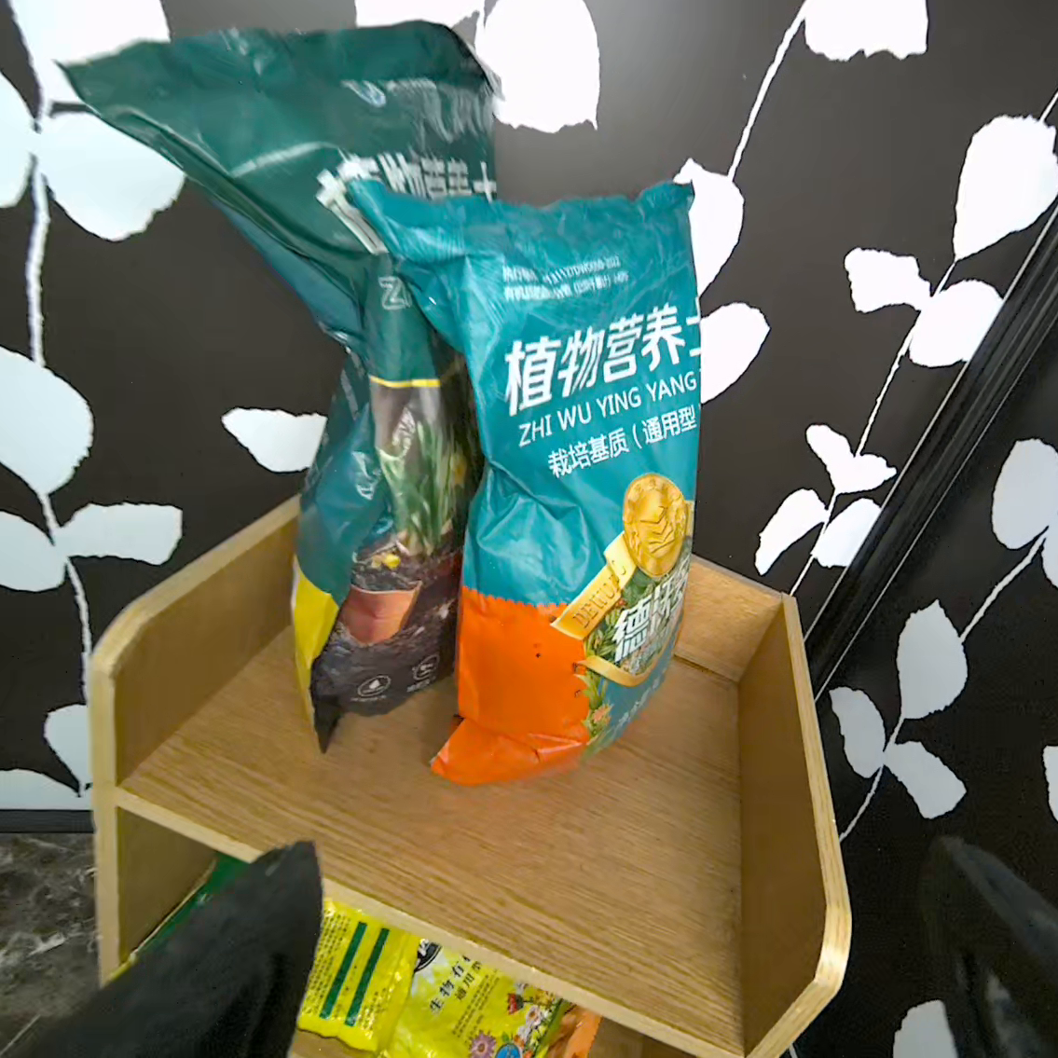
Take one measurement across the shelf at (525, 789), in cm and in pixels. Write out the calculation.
Actual size ≈ 32.5 cm
Edge pixels: (91, 726), (836, 835)
Apparent size = √((836 − 91)² + (835 − 726)²) = 753 px
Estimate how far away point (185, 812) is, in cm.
27.6
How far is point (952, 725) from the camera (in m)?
0.55
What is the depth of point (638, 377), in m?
0.32
